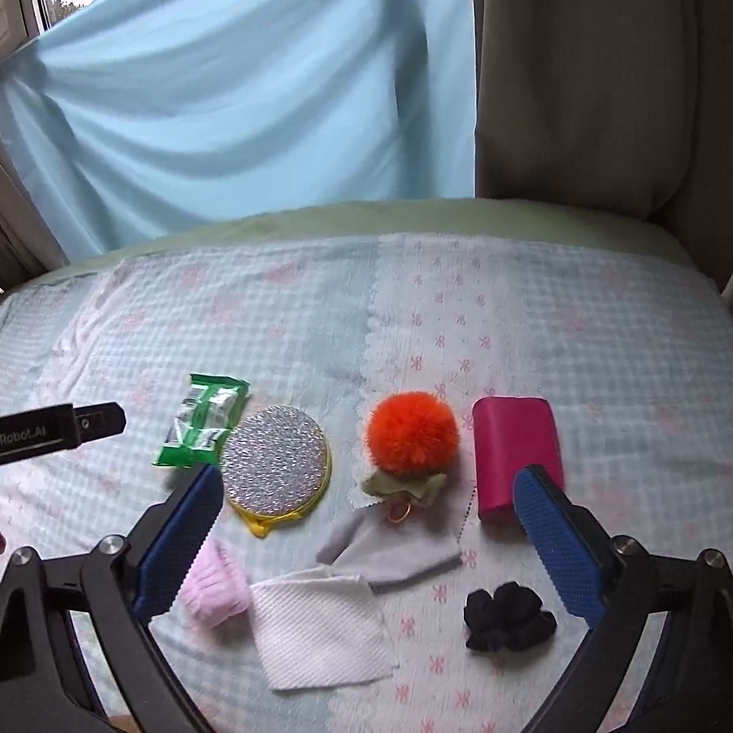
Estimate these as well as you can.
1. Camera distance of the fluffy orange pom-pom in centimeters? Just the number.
26.2
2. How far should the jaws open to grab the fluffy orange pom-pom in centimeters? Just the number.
6.9
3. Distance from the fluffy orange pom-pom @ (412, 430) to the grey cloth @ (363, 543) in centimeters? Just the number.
9.9
